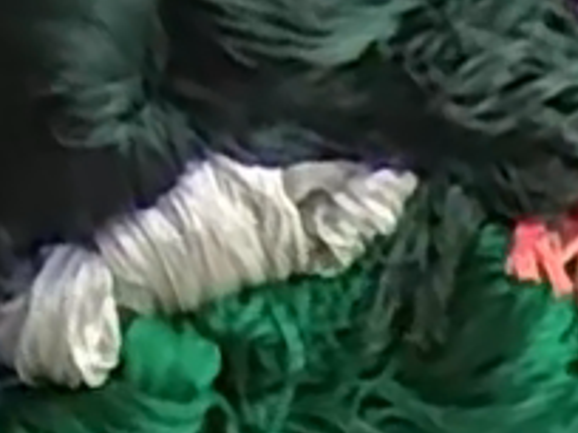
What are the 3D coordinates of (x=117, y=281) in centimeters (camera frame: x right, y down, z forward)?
(-6.5, 2.5, 66.9)

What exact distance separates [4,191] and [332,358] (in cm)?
15.6

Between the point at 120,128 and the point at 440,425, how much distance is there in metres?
0.200

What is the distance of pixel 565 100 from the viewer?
0.700 metres

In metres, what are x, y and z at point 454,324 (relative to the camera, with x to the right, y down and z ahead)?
(0.067, 0.044, 0.707)

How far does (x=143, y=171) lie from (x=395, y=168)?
0.384ft

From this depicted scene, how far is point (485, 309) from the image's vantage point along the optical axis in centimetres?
70.2

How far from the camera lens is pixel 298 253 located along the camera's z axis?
0.692 m

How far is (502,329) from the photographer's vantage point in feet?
2.308

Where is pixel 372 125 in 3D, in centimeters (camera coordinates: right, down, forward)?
(3.3, -3.6, 69.4)

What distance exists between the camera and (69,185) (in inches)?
24.61

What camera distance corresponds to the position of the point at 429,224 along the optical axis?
70.4 centimetres

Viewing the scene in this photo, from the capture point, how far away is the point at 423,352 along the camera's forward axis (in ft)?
2.323

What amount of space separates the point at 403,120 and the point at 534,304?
9.2 cm

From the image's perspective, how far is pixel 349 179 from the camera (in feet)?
2.281

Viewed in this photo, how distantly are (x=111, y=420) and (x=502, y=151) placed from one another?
18.8 centimetres

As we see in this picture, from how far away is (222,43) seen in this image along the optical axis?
64.5 cm

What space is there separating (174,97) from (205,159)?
0.036 metres
